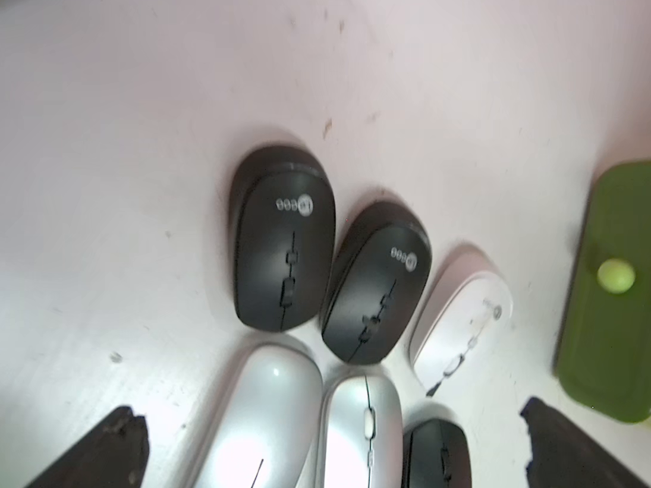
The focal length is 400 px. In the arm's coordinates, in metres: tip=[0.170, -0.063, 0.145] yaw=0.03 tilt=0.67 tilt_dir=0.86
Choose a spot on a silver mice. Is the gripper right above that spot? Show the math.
Silver mice: pixel (251, 459)
Where the gripper would land: (208, 303)
Error right in the image ≈ 0.020 m
Error up in the image ≈ -0.078 m
Image right, in the arm's axes = (cos(yaw), sin(yaw)) = (cos(0.03), sin(0.03)) = (1.000, 0.030)
Image up, in the arm's axes = (-sin(yaw), cos(yaw)) = (-0.030, 1.000)
Move = error right × image right + error up × image up = 0.020 × (1.000, 0.030) + (-0.078) × (-0.030, 1.000) = (0.022, -0.077) m
Target = tip + move = (0.170, -0.063) + (0.022, -0.077) = (0.192, -0.140) m
Distance to move = √(0.022² + (-0.077)²) = 0.080 m
Lined up (within 0.02 m)? 0.080 ≥ 0.02, so no
